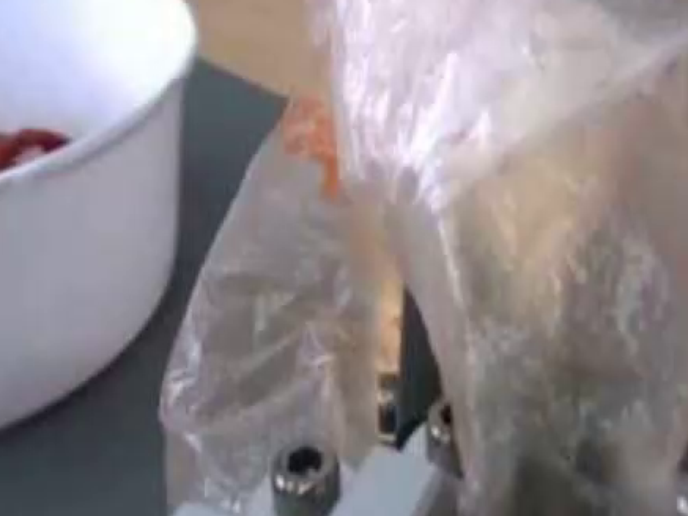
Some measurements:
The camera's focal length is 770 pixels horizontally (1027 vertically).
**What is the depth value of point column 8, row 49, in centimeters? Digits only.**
45.5

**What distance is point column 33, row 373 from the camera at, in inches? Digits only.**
13.0

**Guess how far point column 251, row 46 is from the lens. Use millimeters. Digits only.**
630

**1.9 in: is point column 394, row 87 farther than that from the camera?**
yes

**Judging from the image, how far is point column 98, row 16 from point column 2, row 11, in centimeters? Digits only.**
5.5

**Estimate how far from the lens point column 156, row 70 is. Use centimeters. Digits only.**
40.9

